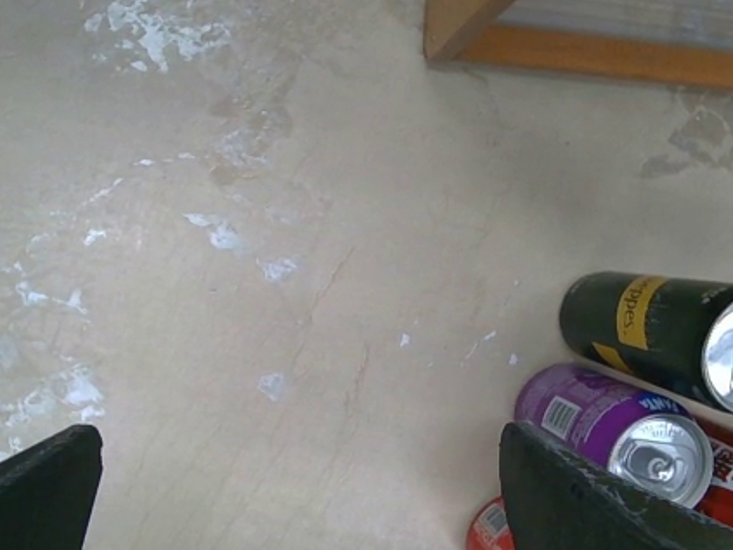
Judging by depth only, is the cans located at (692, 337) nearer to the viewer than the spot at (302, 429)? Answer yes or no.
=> Yes
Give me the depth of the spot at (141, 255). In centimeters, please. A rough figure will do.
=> Approx. 38 centimeters
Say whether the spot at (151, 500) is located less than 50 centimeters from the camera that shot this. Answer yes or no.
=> Yes
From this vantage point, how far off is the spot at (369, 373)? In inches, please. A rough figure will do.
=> Approx. 16 inches
